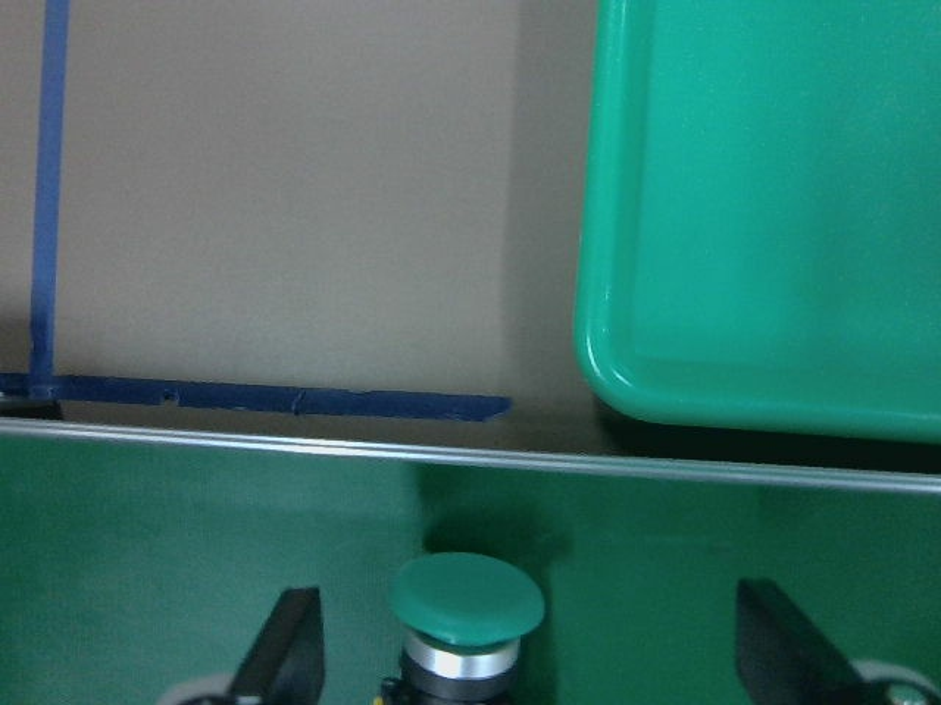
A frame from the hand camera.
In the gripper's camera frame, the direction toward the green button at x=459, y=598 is down.
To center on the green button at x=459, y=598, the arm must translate left.
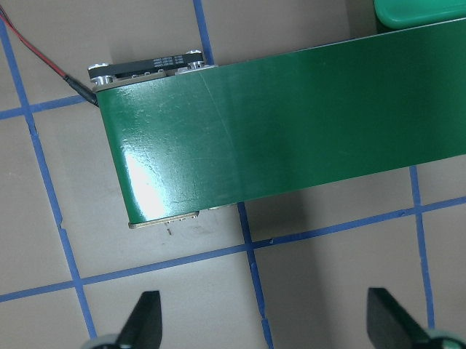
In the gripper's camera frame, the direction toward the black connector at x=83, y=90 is up.
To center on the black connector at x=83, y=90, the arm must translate left.
